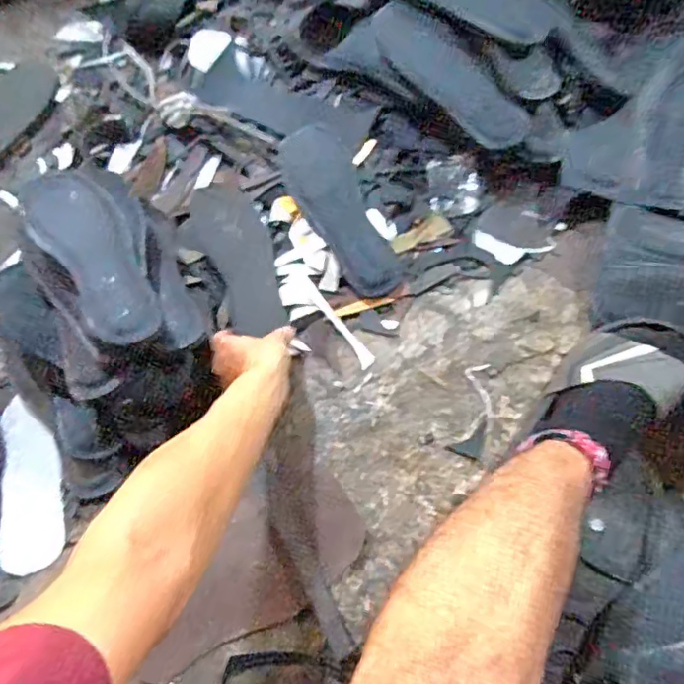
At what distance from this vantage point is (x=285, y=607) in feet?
1.73

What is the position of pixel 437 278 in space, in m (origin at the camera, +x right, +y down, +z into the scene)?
(0.119, -0.079, 0.701)

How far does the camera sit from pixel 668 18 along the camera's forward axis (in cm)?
78.2

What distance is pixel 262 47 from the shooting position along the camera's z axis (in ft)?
2.63

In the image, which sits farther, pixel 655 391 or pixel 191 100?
pixel 191 100

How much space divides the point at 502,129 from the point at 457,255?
0.556ft

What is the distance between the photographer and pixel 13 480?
612mm

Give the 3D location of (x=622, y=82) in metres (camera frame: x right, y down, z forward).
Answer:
(0.368, -0.341, 0.745)

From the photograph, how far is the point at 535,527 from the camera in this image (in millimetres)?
323

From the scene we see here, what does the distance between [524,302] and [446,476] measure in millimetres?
220

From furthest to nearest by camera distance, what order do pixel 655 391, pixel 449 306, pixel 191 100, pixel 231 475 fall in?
pixel 191 100
pixel 449 306
pixel 655 391
pixel 231 475

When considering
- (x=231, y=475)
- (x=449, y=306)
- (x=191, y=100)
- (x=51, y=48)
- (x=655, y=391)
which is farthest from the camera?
(x=51, y=48)

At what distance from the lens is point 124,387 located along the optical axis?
0.57 metres

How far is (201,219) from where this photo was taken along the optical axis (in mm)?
738

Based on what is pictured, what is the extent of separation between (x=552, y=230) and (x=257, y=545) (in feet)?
1.64

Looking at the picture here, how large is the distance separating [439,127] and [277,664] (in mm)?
644

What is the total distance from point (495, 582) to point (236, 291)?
0.50 meters

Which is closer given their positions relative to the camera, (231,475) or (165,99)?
(231,475)

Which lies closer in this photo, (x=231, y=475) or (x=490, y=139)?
(x=231, y=475)

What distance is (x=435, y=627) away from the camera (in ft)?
0.85

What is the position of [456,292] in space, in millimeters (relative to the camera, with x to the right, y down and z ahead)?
(139, -60, 684)

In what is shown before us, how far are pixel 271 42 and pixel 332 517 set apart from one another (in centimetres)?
65.5

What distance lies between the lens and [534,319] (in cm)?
63.8
